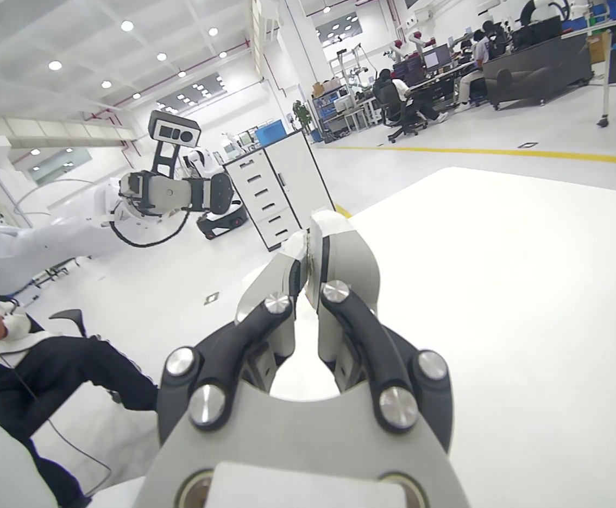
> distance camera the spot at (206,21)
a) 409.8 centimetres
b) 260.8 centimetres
a) 409.8 centimetres
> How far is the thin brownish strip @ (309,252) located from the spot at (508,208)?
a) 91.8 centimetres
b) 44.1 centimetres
b) 44.1 centimetres
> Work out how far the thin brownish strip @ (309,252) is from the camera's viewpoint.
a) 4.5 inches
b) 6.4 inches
a) 4.5 inches
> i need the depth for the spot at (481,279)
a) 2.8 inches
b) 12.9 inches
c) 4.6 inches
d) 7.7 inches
b) 12.9 inches
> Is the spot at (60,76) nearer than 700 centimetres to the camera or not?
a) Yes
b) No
a) Yes
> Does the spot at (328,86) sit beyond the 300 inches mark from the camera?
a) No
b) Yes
a) No
